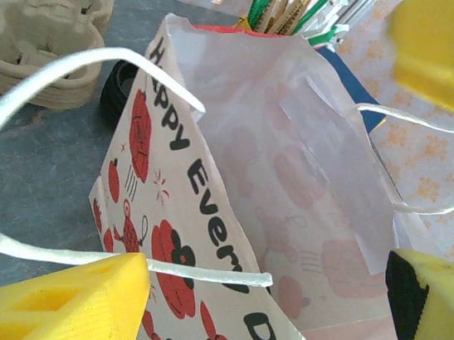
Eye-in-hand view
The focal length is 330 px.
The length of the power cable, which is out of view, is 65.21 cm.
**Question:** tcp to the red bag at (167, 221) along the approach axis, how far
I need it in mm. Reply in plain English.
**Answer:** About 74 mm, forward only.

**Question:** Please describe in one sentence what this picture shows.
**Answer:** An open white bag with red illustrations, black lettering and white cord handles stands between yellow gripper fingers, with a moulded tray and a flower-patterned surface nearby.

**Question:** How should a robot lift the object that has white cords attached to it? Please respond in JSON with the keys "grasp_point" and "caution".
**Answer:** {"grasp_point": "both cord handles together", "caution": "lift gently and avoid crushing or tearing the thin sides"}

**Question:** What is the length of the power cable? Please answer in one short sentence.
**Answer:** The power cable is 65.21 cm long.

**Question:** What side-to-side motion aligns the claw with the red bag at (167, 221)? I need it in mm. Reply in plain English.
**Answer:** It comes to 54 mm left.

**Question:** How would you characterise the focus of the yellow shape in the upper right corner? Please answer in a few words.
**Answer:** Blurred and out of focus.

